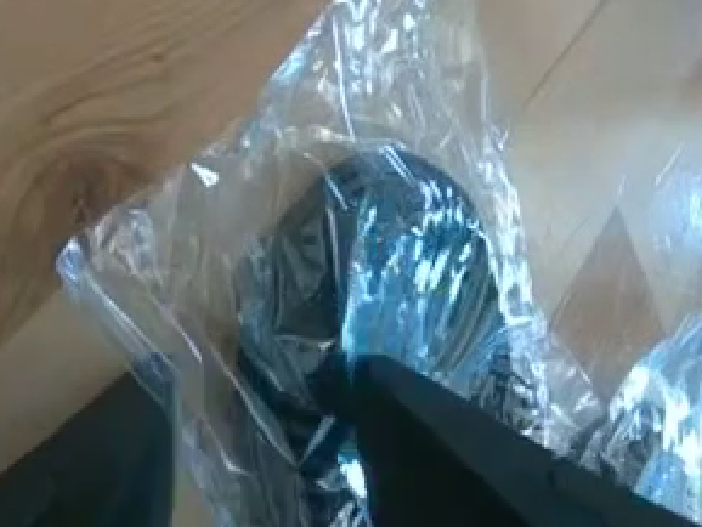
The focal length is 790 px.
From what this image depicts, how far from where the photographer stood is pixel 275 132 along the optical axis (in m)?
0.124

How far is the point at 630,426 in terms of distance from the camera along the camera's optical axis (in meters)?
0.211

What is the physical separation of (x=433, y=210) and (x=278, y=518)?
5.5 centimetres

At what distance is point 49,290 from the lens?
9.6 cm

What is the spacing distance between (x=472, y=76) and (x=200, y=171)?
0.073m

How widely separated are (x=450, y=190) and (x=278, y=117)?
1.28 inches

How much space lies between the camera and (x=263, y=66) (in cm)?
12.3

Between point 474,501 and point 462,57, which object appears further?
point 462,57

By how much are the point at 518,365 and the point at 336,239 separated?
60 mm

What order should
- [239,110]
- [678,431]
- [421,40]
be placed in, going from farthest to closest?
[678,431]
[421,40]
[239,110]

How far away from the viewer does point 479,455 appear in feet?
0.256

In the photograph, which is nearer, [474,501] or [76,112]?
[474,501]

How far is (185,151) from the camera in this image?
0.112 m

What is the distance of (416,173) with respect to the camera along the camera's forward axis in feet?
0.437

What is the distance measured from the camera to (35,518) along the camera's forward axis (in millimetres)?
58

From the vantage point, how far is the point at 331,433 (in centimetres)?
11.3

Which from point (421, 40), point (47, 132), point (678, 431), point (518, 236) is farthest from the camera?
point (678, 431)

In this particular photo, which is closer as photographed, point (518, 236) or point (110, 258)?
point (110, 258)

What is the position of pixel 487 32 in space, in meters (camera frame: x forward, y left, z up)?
(0.170, -0.027, 0.048)

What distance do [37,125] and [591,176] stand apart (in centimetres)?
14.7

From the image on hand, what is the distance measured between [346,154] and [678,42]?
0.494ft

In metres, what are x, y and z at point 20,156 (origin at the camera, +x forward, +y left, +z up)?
(0.092, 0.041, 0.013)

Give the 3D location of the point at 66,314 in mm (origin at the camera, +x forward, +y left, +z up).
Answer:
(98, 37, -7)
